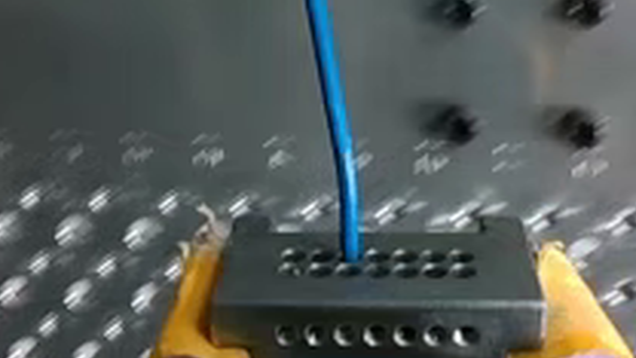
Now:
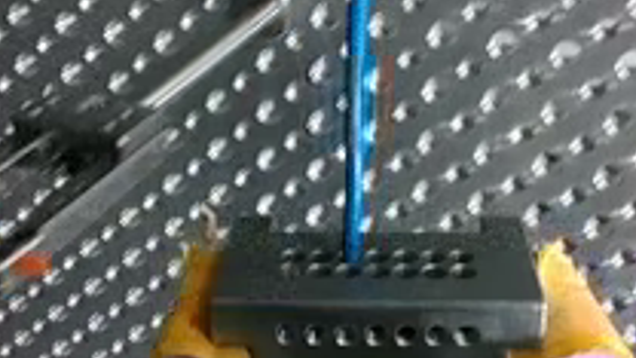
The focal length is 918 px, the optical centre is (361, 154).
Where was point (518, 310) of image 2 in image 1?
moved
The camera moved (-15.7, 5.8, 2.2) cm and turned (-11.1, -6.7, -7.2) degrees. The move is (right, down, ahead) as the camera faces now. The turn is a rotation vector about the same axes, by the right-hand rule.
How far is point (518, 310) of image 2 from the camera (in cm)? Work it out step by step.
Match in image 1: it moved, so can't triangulate
Depth by eye ≈ 11.3 cm
